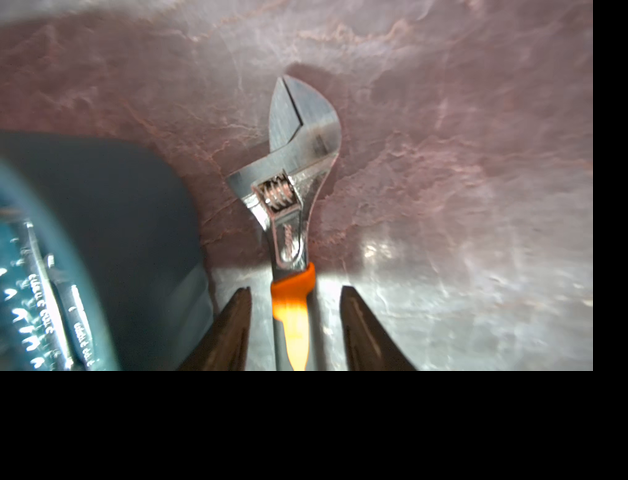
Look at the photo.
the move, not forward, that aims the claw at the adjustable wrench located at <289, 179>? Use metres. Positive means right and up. (-0.002, 0.047)
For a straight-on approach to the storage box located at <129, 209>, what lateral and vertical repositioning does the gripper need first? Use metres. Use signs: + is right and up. (-0.054, 0.051)
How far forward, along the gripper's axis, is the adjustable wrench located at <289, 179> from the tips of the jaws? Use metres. 0.022
